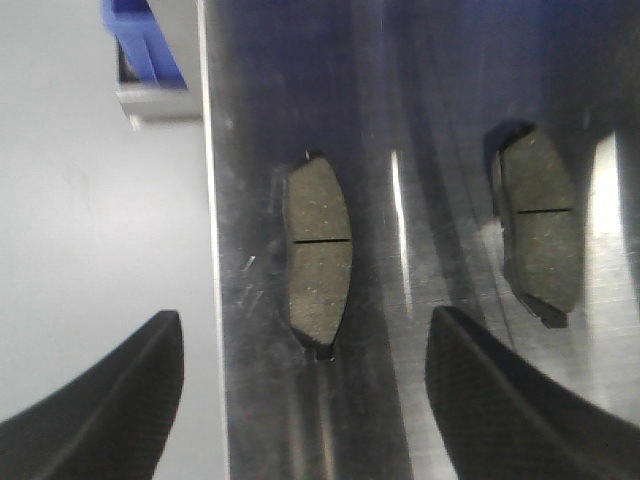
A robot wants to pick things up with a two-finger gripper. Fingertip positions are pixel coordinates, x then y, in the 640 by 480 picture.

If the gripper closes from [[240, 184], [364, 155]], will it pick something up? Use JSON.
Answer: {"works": false, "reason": "off_balance"}

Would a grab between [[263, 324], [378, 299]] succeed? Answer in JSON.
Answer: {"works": true}

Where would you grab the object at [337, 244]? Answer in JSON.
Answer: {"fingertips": [[267, 256], [371, 249]]}

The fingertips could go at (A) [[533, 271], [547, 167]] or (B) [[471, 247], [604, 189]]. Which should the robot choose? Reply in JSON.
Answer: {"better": "B", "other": "too_narrow"}

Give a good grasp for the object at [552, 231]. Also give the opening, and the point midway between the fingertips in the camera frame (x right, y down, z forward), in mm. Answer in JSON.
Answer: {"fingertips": [[487, 215], [594, 214]], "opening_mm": 58, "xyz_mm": [128, -2, 272]}

